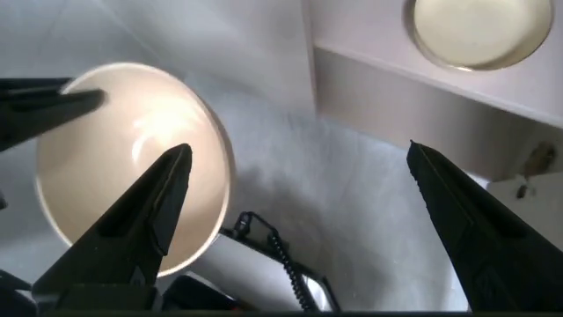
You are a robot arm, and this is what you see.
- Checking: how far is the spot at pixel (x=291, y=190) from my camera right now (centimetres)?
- Its depth is about 76.4 centimetres.
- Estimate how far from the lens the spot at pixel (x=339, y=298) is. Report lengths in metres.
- Depth: 0.709 metres.
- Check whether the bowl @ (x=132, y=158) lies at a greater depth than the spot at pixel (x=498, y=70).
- no
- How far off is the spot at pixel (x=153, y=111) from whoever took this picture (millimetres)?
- Roughly 247 millimetres from the viewpoint.
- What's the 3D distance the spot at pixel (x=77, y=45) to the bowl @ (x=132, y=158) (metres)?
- ~0.417 metres
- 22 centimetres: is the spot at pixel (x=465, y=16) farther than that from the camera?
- yes
